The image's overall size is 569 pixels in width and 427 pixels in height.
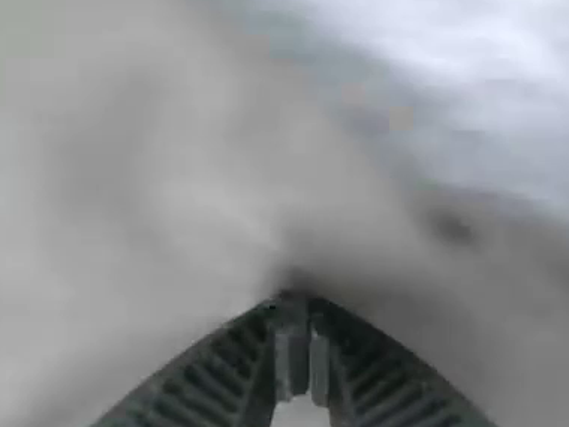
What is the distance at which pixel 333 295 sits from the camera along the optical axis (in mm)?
132

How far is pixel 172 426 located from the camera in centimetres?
9.6

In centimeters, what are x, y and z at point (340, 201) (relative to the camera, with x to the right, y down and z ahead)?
(1.0, -0.2, 12.6)

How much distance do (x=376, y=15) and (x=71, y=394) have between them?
4.05 inches

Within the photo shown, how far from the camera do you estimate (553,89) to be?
0.120 meters

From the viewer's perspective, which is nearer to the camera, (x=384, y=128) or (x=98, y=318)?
(x=384, y=128)

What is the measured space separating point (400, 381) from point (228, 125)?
55mm

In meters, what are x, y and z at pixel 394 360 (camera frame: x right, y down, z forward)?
(0.018, 0.024, 0.109)

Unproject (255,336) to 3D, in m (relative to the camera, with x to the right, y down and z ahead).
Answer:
(-0.005, 0.021, 0.118)

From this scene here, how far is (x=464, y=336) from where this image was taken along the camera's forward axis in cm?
13.1

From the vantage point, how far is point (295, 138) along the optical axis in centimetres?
12.3

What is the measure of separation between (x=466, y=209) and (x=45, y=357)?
0.309 feet

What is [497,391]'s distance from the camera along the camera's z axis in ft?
0.440

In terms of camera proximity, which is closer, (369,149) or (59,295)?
(369,149)

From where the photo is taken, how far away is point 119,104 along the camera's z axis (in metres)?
0.128

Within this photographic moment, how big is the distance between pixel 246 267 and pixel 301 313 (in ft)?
0.052

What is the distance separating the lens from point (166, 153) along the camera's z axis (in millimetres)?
130

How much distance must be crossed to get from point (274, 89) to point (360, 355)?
4.9 cm

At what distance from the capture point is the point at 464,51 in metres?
0.120

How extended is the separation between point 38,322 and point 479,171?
0.097m
